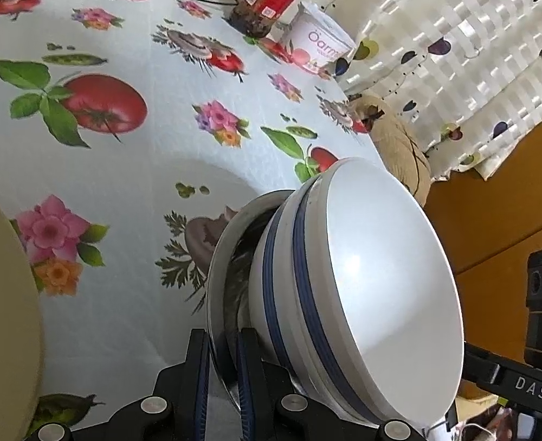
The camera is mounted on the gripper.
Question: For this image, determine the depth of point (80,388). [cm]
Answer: 11.9 centimetres

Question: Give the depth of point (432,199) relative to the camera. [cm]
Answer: 102.1 centimetres

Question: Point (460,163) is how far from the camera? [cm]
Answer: 88.3 centimetres

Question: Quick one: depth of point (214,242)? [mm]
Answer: 211 millimetres

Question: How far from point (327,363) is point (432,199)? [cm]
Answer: 107.3 centimetres

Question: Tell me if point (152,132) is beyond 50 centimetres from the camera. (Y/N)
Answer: N

